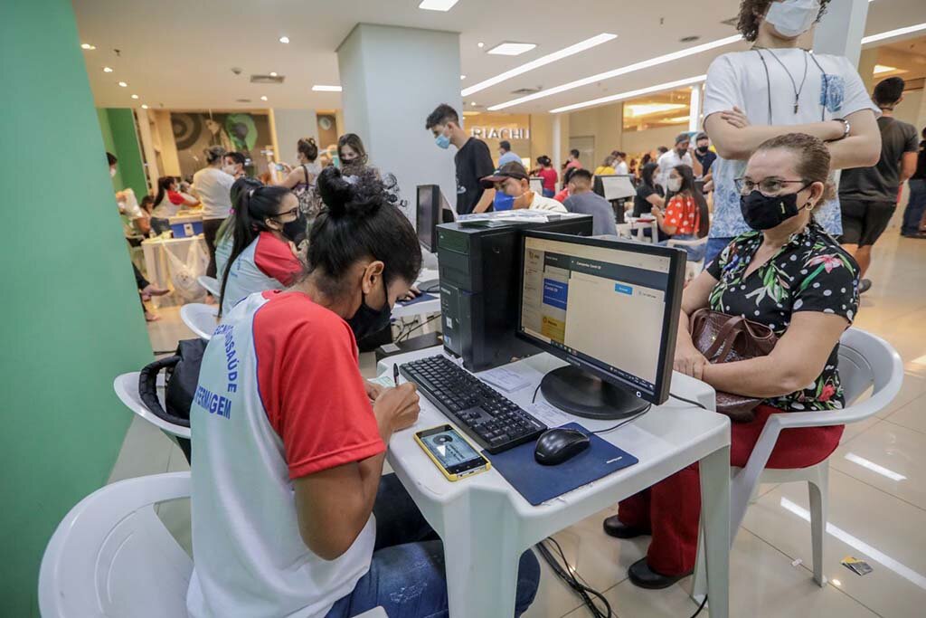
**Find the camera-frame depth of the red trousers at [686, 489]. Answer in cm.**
The depth is 136.0cm.

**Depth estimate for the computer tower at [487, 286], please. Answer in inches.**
It's roughly 50.1in from the lens.

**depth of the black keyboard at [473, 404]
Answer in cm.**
Looks like 113.8cm.

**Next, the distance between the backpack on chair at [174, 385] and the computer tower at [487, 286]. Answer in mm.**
Approximately 833mm.

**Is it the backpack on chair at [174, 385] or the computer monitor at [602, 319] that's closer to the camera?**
The computer monitor sits closer.

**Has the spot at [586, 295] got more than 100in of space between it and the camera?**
No

